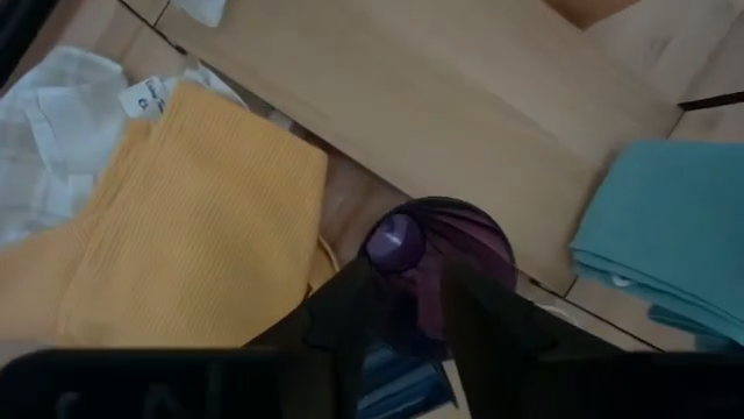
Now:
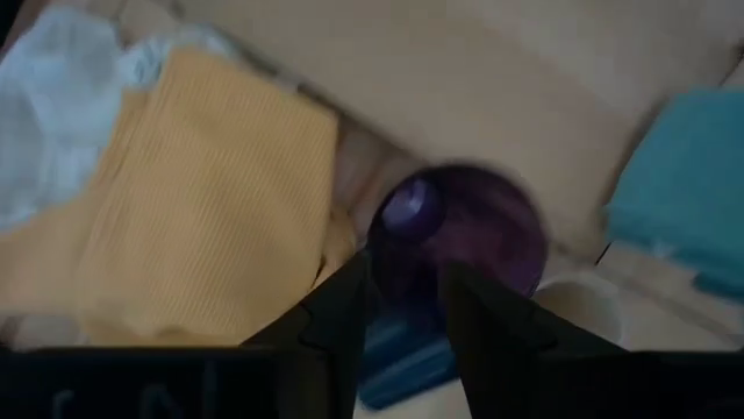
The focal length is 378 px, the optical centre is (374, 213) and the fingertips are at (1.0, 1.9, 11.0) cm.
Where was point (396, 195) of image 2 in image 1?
[380, 228]
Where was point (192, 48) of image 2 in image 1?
[196, 85]
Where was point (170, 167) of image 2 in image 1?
[166, 194]
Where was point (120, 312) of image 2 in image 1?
[103, 335]
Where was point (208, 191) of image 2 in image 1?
[202, 218]
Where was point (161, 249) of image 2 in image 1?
[151, 274]
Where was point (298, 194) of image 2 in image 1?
[287, 224]
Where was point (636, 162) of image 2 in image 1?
[597, 203]
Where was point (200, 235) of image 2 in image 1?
[191, 260]
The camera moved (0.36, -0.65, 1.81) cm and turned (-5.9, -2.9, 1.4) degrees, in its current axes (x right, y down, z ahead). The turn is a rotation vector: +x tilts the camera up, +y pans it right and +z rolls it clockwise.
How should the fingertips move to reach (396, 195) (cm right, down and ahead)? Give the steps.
Match in image 1: (380, 228)
Lens distortion: small, but the point shifts too little to triangulate reliably
Estimated depth ~ 17.6 cm
Right of the camera = (x - centre x) * depth / focal length = (396 - 374) * 17.6 / 378 = 1.0 cm
Down from the camera = (y - centre y) * depth / focal length = (195 - 213) * 17.6 / 378 = -0.8 cm
From the fingertips = (right, down, depth) - fingertips = (1.0, -0.8, 17.6) - (1.0, 1.9, 11.0) = (0.0, -2.7, 6.6) cm
Between the fingers? no
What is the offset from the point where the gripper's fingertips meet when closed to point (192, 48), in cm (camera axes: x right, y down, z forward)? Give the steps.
Match in image 1: (196, 85)
Lens distortion: small
Without the rotation = (196, 85) rotated by (5.9, 2.9, -1.4) degrees = (209, 48)
Parallax in x = 209 - 192 = 17 px
Pixels from centre = 209 - 374 = -165 px
Depth = (focal length * move right - pixels from centre * move ahead) / parallax = (378 * 0.36 - (-165) * 1.81) / 17 = (136.08 - (-298.65)) / 17 = 434.73 / 17 = 25.6 cm
Right of the camera ~ -12.5 cm
Down from the camera ~ -11.3 cm
From the fingertips = (right, down, depth) - fingertips = (-12.5, -11.3, 25.6) - (1.0, 1.9, 11.0) = (-13.5, -13.2, 14.6) cm
Between the fingers? no
